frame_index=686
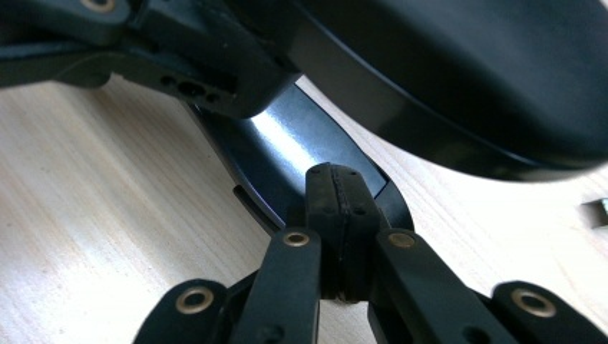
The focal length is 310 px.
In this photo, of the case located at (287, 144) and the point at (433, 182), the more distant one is the point at (433, 182).
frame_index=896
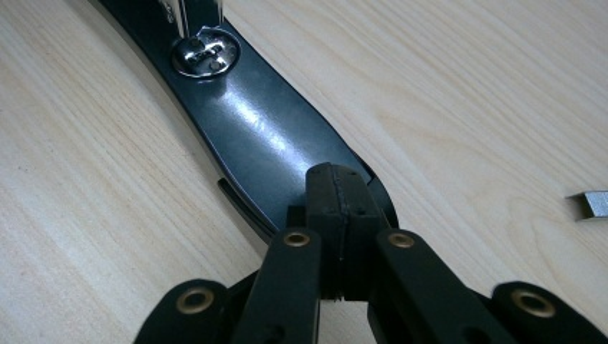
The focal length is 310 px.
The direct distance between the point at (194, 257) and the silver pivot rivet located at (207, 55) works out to 8cm.
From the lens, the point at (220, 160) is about 11cm away.
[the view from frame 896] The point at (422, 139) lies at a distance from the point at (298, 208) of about 8cm.
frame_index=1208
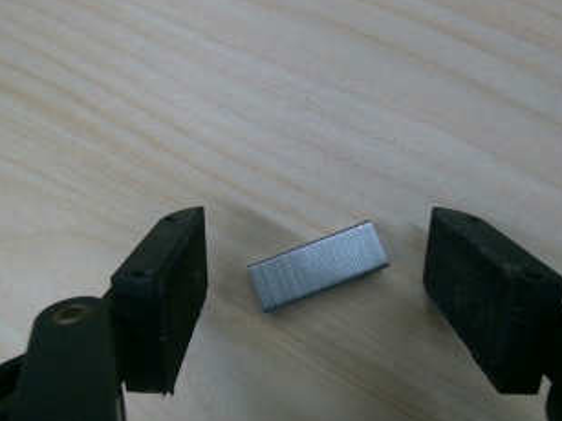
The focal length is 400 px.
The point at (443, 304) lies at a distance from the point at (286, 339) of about 4cm.
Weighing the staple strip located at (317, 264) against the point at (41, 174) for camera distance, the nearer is the staple strip located at (317, 264).
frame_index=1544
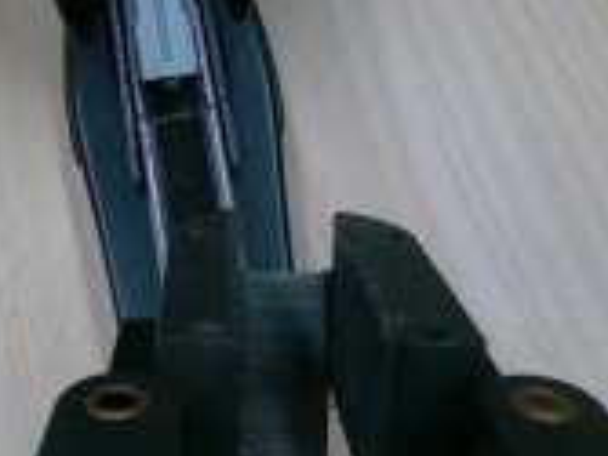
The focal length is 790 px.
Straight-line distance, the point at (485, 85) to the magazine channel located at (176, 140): 9cm.
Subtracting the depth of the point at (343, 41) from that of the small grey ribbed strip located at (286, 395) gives -12cm.
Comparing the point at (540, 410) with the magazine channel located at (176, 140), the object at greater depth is the magazine channel located at (176, 140).
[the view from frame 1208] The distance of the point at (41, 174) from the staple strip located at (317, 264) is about 9cm.
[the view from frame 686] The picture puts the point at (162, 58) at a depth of 6cm.
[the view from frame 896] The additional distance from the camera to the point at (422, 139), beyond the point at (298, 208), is 5cm.
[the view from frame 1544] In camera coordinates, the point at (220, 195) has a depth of 17cm.
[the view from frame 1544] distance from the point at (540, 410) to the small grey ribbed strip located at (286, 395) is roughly 4cm
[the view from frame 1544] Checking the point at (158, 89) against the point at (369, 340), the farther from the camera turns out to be the point at (158, 89).
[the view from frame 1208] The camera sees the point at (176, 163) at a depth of 12cm.
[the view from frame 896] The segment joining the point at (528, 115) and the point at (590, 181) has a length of 5cm.
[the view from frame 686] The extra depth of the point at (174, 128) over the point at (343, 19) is 9cm.
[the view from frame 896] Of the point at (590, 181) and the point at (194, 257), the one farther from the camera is the point at (590, 181).
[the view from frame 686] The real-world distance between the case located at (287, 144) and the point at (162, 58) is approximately 6cm.
